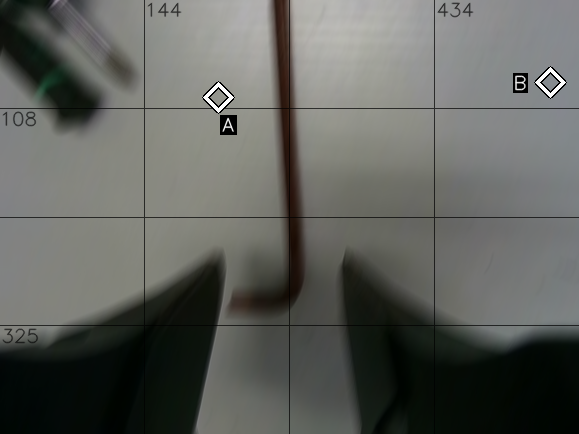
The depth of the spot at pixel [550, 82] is 14 centimetres.
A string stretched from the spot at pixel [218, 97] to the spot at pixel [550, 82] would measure 13 centimetres.
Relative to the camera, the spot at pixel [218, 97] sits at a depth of 16 centimetres.
